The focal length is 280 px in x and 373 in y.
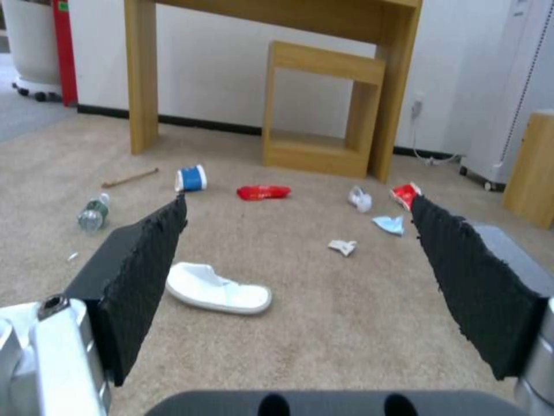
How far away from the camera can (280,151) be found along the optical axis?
4.777ft

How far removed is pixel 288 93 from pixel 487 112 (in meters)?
1.294

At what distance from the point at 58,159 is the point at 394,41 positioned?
1.668 meters

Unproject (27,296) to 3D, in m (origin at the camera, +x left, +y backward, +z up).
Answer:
(0.535, -0.585, -0.141)

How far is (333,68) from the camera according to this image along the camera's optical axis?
1379mm

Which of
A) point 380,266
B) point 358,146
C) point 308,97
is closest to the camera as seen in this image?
point 380,266

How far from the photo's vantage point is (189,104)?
189.6 cm

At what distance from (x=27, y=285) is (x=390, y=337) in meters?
0.824

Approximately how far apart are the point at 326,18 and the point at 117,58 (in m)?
1.320

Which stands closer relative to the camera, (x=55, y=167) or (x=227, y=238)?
(x=227, y=238)

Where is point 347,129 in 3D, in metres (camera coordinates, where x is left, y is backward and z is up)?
(-0.457, -1.802, 0.387)

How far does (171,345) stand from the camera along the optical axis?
0.539 m

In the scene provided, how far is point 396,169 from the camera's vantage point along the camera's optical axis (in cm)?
180.3

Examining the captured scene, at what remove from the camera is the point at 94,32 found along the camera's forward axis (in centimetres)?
168.9

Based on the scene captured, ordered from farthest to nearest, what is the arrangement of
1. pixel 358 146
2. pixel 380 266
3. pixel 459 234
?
pixel 358 146, pixel 380 266, pixel 459 234

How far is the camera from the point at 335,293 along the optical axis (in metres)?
0.732

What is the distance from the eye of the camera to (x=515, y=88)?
158.0 cm

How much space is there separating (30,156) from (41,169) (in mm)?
153

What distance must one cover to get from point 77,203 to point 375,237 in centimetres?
103.9

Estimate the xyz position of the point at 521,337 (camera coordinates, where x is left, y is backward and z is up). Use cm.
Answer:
(-6.8, -7.5, -2.7)

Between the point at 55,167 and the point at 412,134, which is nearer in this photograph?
the point at 55,167

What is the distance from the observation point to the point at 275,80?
1919 millimetres

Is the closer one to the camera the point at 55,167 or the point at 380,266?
the point at 380,266
